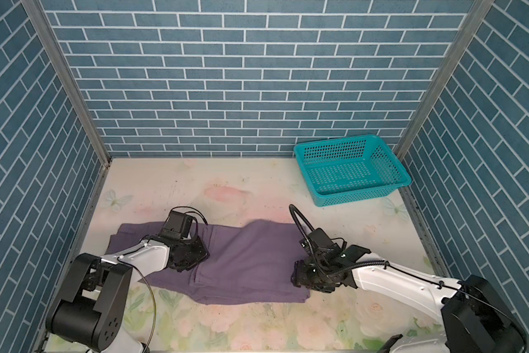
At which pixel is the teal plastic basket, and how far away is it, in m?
(338, 170), 1.199 m
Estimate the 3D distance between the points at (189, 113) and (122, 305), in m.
0.77
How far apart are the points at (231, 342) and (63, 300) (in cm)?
48.4
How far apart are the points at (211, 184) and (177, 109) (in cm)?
30.0
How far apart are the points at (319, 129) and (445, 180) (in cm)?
44.7
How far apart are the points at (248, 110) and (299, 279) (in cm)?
60.9
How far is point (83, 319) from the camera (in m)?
0.45
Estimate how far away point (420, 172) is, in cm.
113.1
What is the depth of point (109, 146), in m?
1.23
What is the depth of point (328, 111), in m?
1.10
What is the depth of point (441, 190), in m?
1.01
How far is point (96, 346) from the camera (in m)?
0.45
